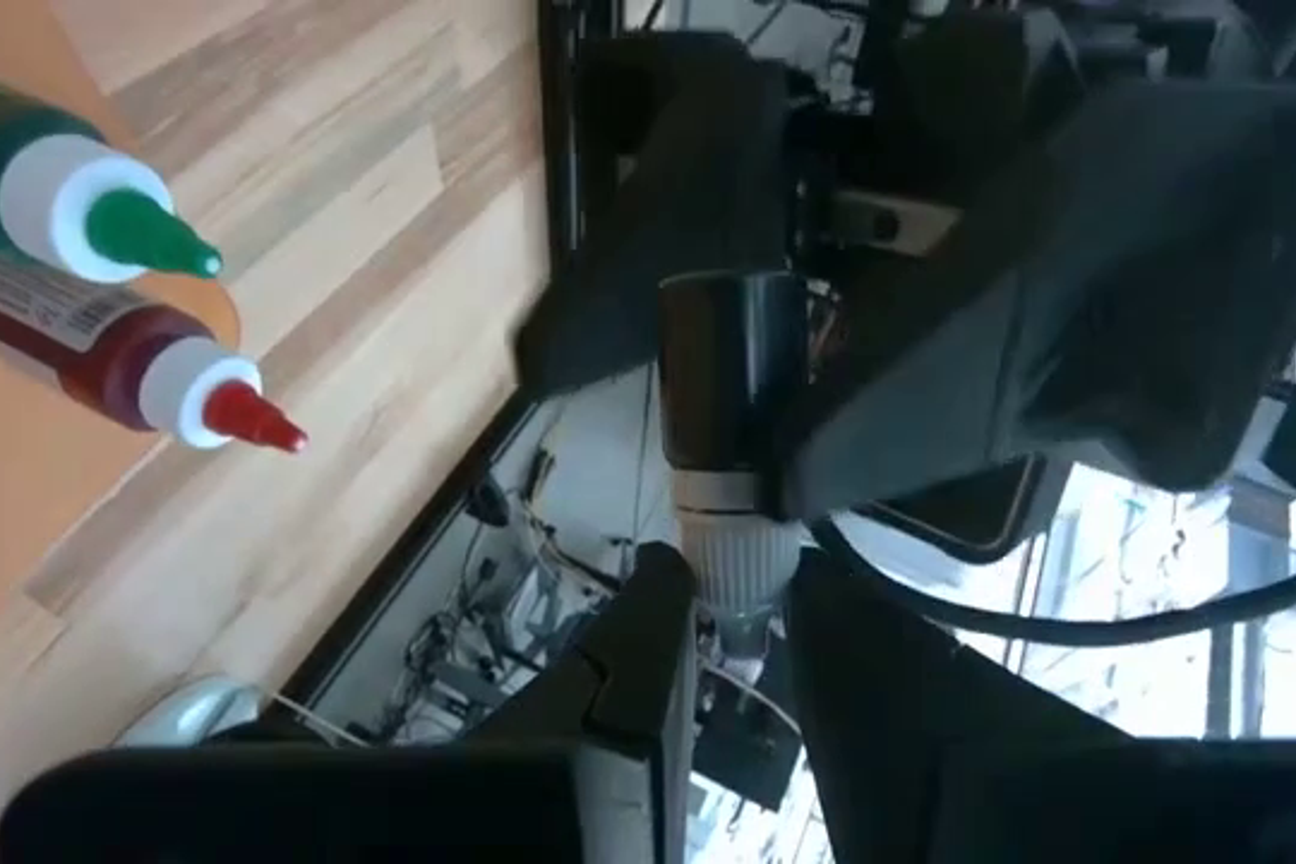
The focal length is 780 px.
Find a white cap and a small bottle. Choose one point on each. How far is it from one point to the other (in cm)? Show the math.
White cap: at (68, 169), depth ≈ 14.7 cm
Small bottle: at (126, 351), depth ≈ 19.5 cm
Difference in the image plane ≈ 3.7 cm
Depth difference = 19.5 - 14.7 = 4.8 cm
Distance = sqrt(difference in the image plane^2 + depth difference^2) = sqrt(3.7^2 + 4.8^2) = 6.1 cm
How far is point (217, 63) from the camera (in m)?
0.272
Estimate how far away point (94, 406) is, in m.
0.202
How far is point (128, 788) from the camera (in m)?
0.035
